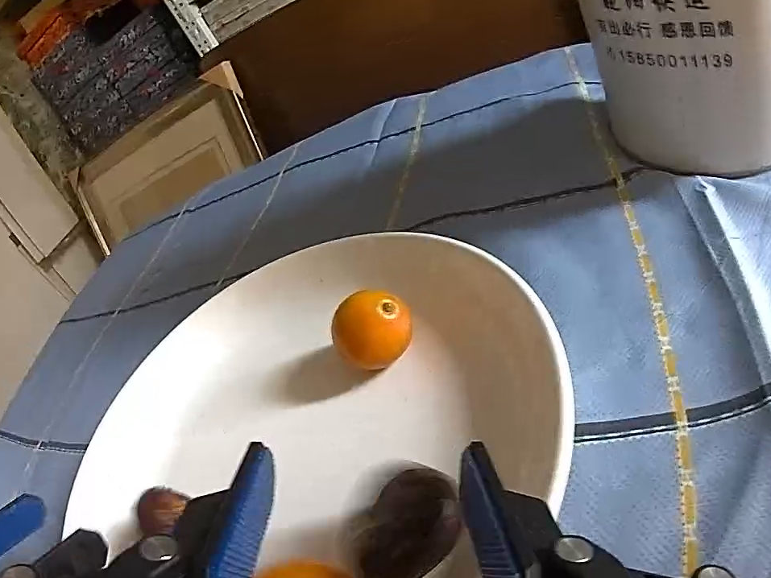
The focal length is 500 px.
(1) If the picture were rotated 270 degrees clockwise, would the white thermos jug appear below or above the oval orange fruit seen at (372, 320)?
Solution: above
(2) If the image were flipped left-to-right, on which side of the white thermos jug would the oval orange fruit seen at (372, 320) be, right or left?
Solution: right
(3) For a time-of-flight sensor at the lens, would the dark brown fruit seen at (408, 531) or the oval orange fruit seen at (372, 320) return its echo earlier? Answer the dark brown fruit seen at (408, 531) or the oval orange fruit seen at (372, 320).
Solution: the dark brown fruit
